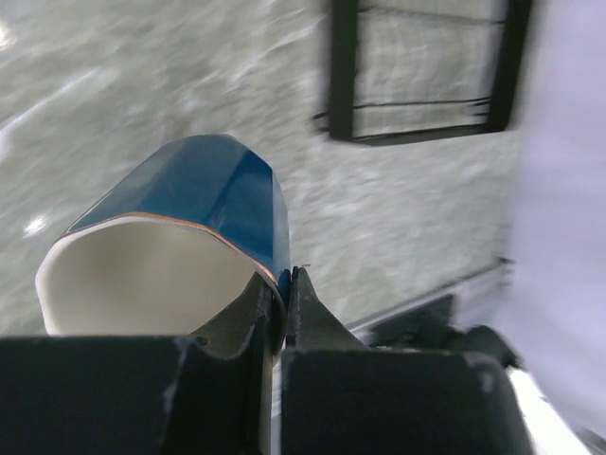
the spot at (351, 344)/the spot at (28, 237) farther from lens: spot at (28, 237)
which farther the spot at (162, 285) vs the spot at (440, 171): spot at (440, 171)
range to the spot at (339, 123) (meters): 0.341
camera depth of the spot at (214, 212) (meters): 0.122
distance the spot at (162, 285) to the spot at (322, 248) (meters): 0.291
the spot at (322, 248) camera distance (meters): 0.446
